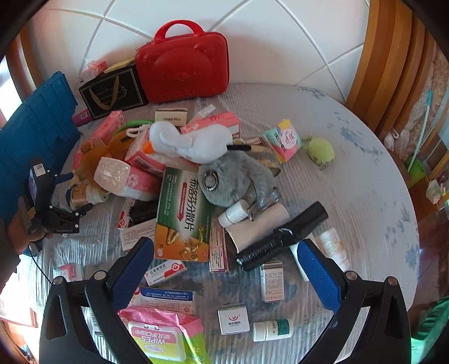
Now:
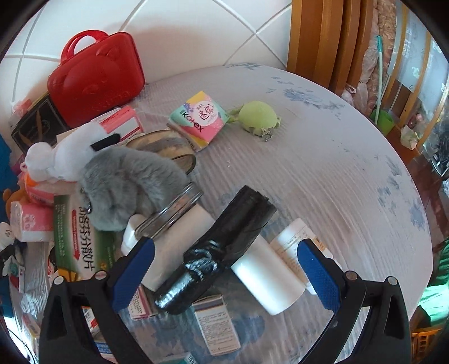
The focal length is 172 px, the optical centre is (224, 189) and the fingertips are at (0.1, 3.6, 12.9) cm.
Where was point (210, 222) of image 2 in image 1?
[287, 216]
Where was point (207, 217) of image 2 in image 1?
[286, 212]
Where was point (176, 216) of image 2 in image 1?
[265, 207]
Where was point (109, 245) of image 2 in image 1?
[208, 214]
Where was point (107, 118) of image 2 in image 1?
[213, 116]
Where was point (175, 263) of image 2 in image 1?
[261, 235]
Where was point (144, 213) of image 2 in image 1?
[248, 200]
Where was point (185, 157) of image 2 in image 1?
[274, 169]
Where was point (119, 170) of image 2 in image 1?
[243, 169]
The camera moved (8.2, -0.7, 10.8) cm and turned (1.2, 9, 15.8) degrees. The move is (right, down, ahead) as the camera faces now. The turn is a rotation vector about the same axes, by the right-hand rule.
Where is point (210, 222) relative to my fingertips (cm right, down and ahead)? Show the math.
In image 1: (287, 216)
Lens distortion: too large to triangulate
Depth by eye ~ 17.0 cm
Right of the camera = (x - centre x) * depth / focal length = (210 - 224) * 17.0 / 172 = -1.4 cm
Down from the camera = (y - centre y) * depth / focal length = (222 - 189) * 17.0 / 172 = 3.3 cm
From the fingertips = (right, down, depth) - fingertips = (-1.4, 3.3, 17.0) - (0.1, 3.6, 12.9) = (-1.5, -0.3, 4.1) cm
If I closed now, would that point be between the fingertips? no
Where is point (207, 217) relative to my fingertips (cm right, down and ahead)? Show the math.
In image 1: (286, 212)
Lens distortion: too large to triangulate
Depth by eye ~ 17.1 cm
Right of the camera = (x - centre x) * depth / focal length = (207 - 224) * 17.1 / 172 = -1.7 cm
Down from the camera = (y - centre y) * depth / focal length = (217 - 189) * 17.1 / 172 = 2.8 cm
From the fingertips = (right, down, depth) - fingertips = (-1.7, 2.8, 17.1) - (0.1, 3.6, 12.9) = (-1.8, -0.8, 4.2) cm
If I closed now, would that point be between the fingertips? no
